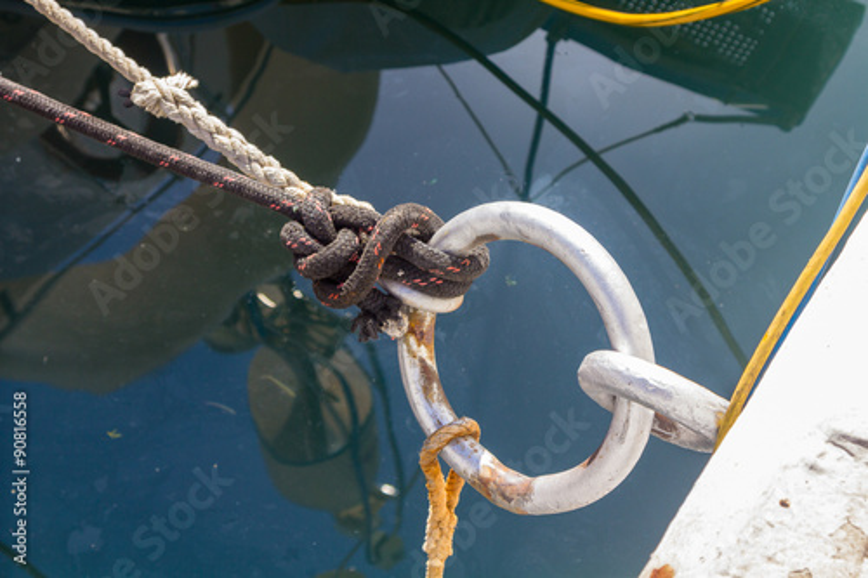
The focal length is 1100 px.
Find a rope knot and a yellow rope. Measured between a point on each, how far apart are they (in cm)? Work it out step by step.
Rope knot: at (374, 257), depth ~ 71.0 cm
Yellow rope: at (441, 493), depth ~ 74.1 cm
Offset across the image ~ 16.5 cm
Depth offset = 74.1 - 71.0 = 3.1 cm
Straight-line distance = sqrt(offset across the image**2 + depth offset**2) = sqrt(16.5**2 + 3.1**2) = 16.8 cm
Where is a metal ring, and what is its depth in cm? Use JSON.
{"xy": [620, 339], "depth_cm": 59.8}
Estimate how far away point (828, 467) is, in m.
0.477
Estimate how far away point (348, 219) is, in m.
0.743
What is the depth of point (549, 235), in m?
0.635
